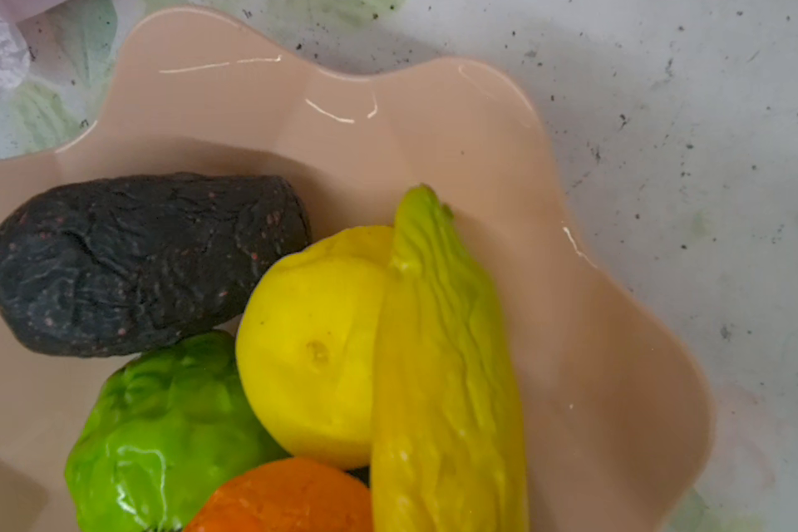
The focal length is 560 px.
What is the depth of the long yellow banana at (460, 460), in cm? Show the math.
Real size ≈ 2.5 cm
Edges: (372, 463), (525, 458)
Apparent size = √((525 − 372)² + (463 − 458)²) = 153 px
Distance = focal length × real size / apparent size = 560 × 2.5 / 153 = 9.2 cm
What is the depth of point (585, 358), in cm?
17.3
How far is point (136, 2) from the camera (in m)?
0.236
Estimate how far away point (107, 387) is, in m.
0.166
